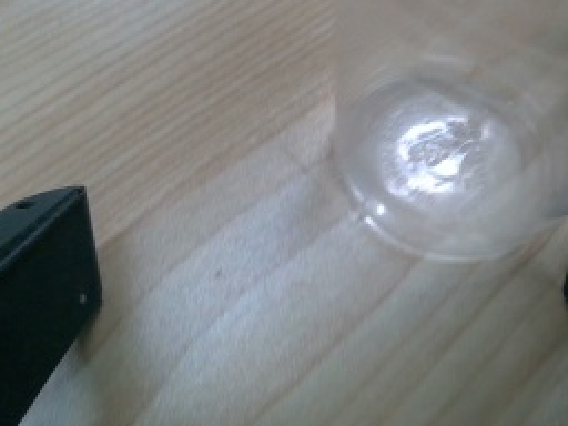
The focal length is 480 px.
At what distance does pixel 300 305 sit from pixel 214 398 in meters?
0.023

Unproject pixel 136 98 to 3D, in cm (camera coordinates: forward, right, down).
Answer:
(11.3, -3.4, -2.7)

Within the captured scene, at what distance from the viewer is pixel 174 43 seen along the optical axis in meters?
0.120

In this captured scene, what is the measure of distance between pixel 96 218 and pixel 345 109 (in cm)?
6.0

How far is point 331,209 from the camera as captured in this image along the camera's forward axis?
0.333 feet

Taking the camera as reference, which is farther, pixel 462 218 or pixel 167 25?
pixel 167 25

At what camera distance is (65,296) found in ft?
0.248

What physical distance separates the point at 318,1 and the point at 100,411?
107 millimetres

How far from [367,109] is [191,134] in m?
0.041

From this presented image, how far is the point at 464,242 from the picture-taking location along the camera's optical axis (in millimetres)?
98

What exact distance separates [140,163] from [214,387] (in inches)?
1.97

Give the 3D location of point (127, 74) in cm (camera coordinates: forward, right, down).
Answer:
(11.6, -3.7, -3.3)

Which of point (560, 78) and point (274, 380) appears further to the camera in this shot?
point (560, 78)

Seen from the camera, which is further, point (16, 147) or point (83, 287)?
point (16, 147)

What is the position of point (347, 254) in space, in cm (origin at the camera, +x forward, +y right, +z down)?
(9.7, 1.3, 0.8)

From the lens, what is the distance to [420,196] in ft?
0.336

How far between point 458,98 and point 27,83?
0.336 ft

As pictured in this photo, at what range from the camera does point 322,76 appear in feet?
0.378

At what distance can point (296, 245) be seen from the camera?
98mm

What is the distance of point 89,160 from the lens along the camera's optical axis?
107 millimetres

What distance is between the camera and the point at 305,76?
0.115 meters
